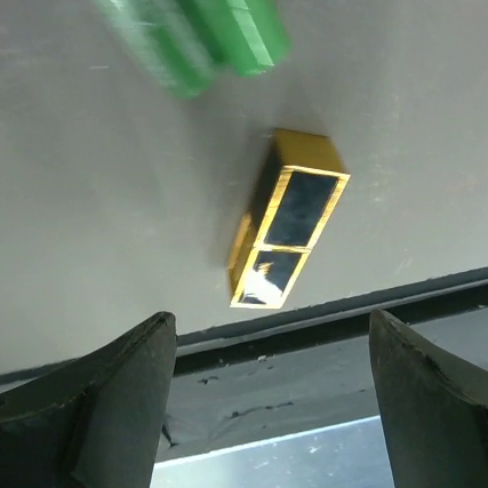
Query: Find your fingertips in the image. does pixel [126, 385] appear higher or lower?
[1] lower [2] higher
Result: 1
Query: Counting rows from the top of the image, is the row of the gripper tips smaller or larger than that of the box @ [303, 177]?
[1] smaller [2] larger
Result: 2
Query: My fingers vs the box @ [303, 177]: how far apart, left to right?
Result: right: 0.4 inches
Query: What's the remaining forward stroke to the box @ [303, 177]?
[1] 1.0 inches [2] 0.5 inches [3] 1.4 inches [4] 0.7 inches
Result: 3
